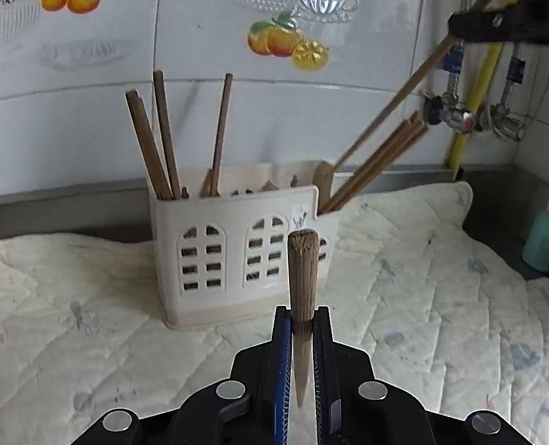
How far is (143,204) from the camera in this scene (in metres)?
0.39

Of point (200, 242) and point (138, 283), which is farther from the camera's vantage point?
point (138, 283)

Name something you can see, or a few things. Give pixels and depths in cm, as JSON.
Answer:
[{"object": "wooden chopstick", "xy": [302, 281], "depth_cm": 11.5}, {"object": "white utensil holder", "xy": [235, 251], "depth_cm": 33.5}, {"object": "yellow hose", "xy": [486, 78], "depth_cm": 46.1}, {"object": "quilted mat", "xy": [450, 334], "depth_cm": 36.5}, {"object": "teal bottle", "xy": [547, 233], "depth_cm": 48.2}]

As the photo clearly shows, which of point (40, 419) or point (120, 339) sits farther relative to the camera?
point (120, 339)

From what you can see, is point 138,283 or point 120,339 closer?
point 120,339

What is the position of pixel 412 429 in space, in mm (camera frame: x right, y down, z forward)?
(28, 43, 63)

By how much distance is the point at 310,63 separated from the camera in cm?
40.1

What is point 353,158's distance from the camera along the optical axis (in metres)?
0.48

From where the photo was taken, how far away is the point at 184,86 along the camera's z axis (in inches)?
14.41

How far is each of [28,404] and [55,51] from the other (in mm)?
331

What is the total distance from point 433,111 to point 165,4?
38.4 cm

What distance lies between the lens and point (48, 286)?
0.36 meters

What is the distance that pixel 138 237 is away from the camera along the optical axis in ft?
1.30

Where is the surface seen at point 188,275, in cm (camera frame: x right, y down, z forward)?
(-7.9, 4.8, 32.8)

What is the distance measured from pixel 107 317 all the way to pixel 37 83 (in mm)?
254

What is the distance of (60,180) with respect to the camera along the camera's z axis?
359 mm

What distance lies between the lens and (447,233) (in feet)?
1.85

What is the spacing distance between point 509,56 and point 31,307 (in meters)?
0.74
